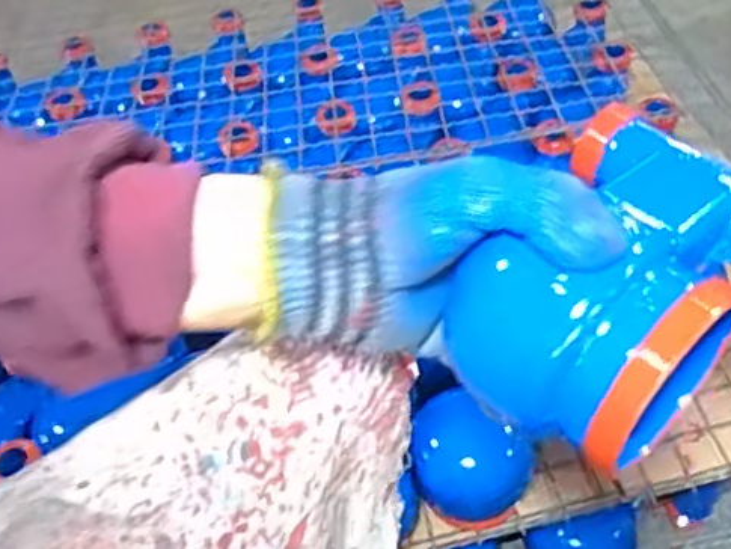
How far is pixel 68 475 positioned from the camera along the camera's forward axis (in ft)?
1.25

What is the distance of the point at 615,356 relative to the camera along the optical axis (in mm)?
293

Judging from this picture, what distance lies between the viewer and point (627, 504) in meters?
0.70

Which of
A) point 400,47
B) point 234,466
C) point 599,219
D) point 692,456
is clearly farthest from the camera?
point 400,47

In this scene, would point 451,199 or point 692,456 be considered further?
point 692,456

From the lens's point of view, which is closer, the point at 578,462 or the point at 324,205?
the point at 324,205

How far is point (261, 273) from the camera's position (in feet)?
1.03

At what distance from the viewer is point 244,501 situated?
367mm

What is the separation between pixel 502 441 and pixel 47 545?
0.37m

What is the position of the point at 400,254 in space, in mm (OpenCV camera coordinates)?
(13, -7, 310)

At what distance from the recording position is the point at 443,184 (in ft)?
1.00

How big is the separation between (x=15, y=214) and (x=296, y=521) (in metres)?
0.17

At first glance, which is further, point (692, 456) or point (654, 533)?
point (654, 533)

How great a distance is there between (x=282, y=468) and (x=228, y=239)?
0.12m

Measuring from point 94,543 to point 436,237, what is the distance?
19.6 cm

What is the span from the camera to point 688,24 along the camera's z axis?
1.37 m

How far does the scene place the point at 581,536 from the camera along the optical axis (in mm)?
714

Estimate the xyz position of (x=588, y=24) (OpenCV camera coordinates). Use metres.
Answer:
(0.254, -0.284, 0.973)

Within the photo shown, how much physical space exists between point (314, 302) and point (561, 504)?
0.43m

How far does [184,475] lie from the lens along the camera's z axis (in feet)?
1.21

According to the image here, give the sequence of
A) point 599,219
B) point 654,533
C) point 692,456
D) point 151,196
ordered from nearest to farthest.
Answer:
1. point 599,219
2. point 151,196
3. point 692,456
4. point 654,533

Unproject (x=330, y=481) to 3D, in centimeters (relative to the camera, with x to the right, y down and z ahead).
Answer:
(-1.6, 9.6, 40.0)
